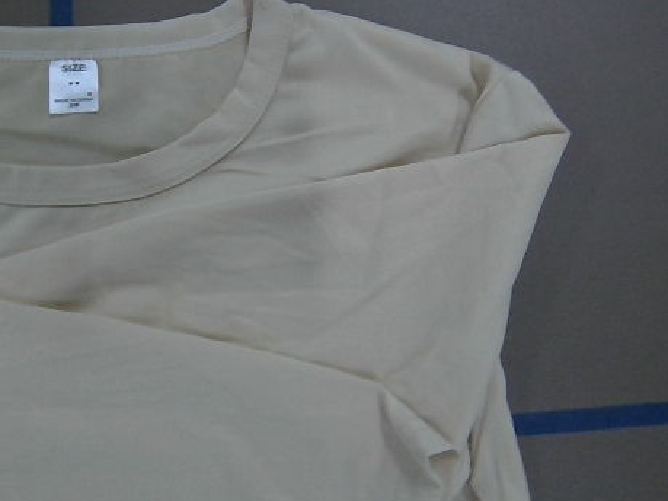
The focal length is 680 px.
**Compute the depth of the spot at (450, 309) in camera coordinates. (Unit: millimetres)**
302

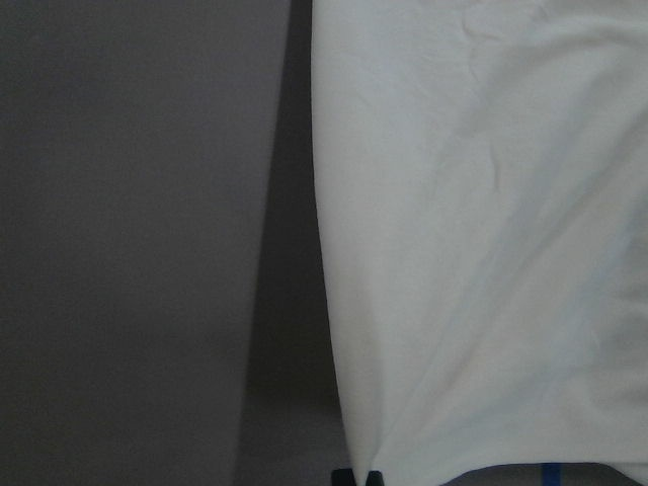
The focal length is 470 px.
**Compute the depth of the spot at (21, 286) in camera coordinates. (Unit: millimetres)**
190

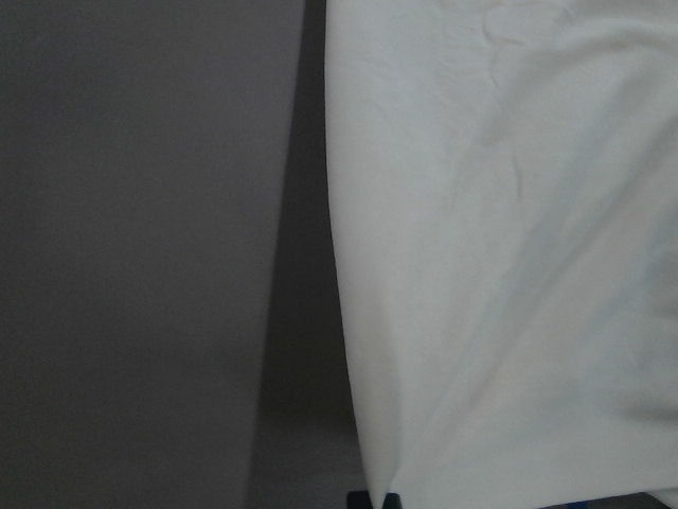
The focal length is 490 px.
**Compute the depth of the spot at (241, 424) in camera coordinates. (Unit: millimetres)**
201

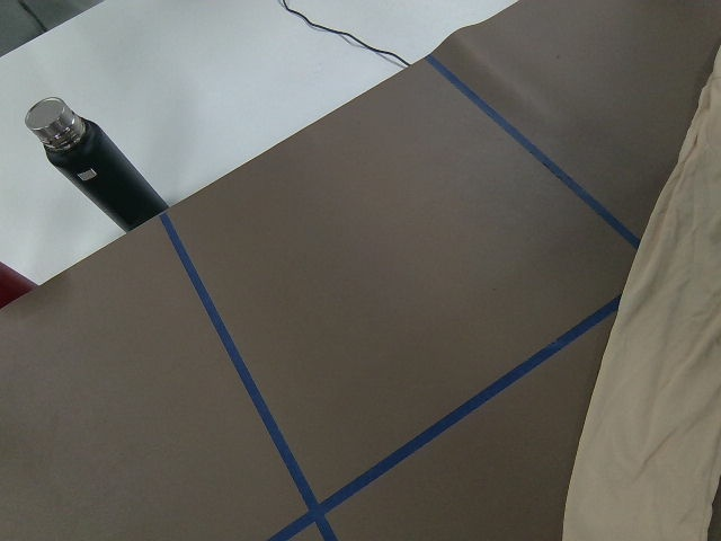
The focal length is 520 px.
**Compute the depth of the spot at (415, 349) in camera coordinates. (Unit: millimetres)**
514

